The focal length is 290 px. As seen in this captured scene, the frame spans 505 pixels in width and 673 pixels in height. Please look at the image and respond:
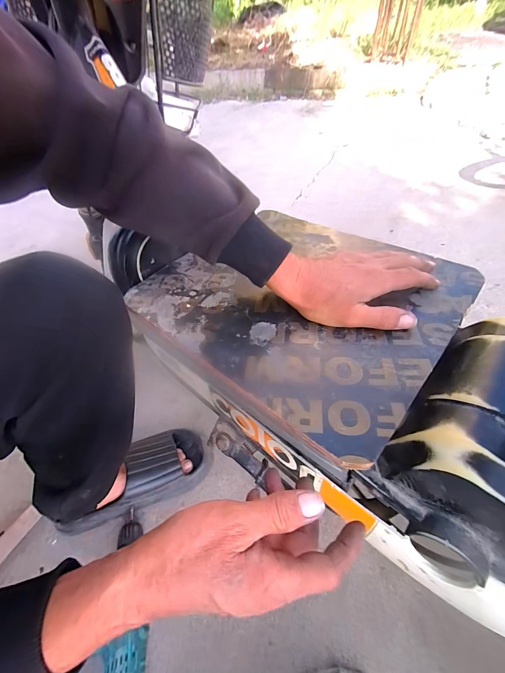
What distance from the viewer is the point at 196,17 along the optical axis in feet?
1.360

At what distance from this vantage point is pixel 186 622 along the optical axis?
1.420 ft

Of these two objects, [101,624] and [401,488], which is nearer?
[101,624]

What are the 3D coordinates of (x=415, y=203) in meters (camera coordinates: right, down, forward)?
(0.663, -0.542, 1.198)

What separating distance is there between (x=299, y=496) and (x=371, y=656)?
0.388 meters

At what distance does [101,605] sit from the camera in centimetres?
16.4

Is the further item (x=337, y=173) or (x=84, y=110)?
(x=337, y=173)

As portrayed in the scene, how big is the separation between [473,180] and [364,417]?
5.122ft

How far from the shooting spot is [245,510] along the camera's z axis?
0.190 m

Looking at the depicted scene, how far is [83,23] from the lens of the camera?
1.053ft

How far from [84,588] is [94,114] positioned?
0.319 metres

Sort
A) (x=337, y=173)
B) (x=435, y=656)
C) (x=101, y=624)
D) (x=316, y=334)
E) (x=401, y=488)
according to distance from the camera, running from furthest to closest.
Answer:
(x=337, y=173)
(x=435, y=656)
(x=316, y=334)
(x=401, y=488)
(x=101, y=624)

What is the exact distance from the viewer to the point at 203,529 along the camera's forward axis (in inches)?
7.19

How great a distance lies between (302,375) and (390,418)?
8.0 cm

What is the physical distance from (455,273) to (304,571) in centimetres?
35.2

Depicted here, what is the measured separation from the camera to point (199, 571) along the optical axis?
0.172 meters

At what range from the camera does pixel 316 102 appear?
2282mm

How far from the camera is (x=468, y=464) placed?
0.663ft

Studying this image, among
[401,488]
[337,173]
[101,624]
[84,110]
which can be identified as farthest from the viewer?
[337,173]

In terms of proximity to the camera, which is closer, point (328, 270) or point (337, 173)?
point (328, 270)

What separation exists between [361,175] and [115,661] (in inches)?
66.36

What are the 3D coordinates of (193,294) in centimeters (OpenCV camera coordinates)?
(-7.4, -5.3, 37.3)

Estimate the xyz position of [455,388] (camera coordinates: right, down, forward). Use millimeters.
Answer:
(165, 42, 240)
